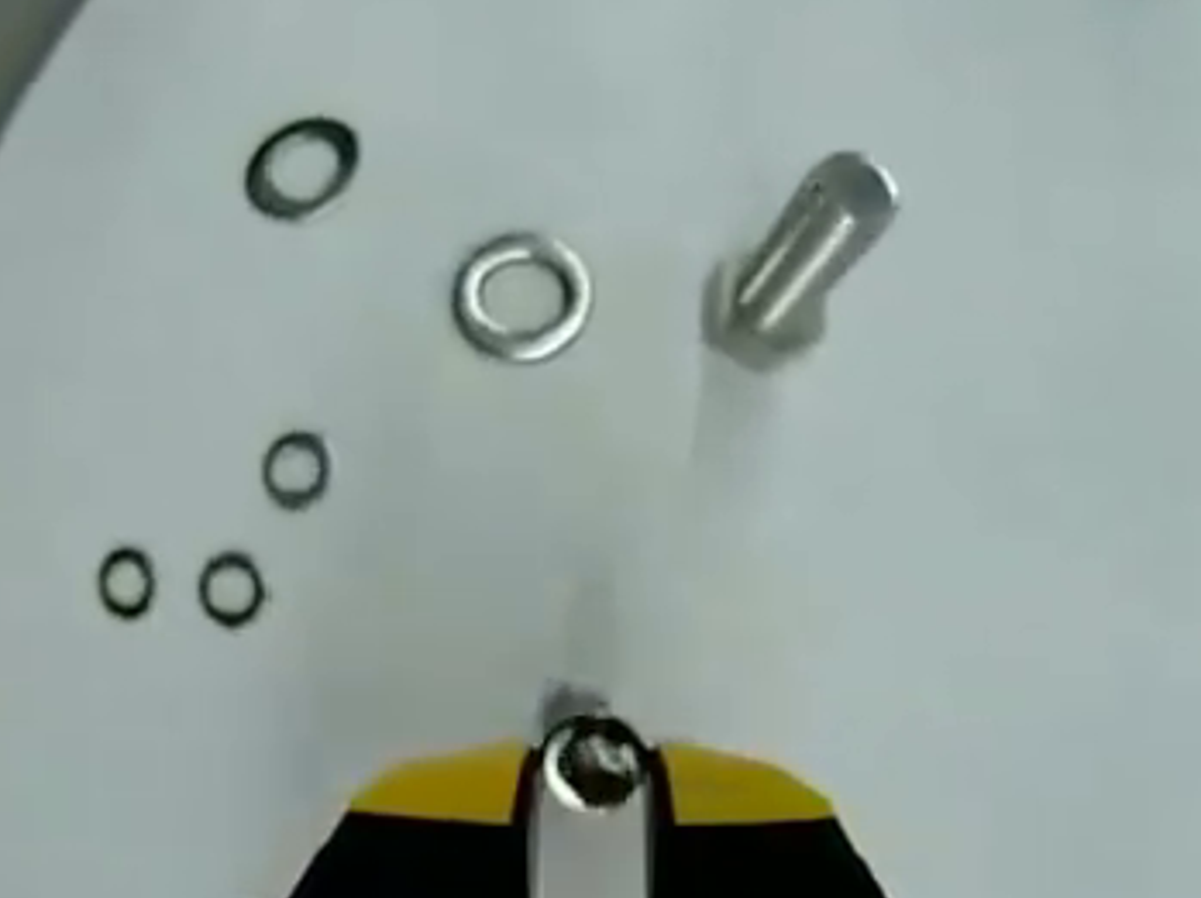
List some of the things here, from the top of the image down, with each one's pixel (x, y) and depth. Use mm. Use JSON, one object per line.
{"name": "metal washer ring", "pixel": [266, 197], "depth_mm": 187}
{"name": "silver metal bolt", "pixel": [765, 307], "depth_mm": 165}
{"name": "metal washer ring", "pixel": [486, 335], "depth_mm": 179}

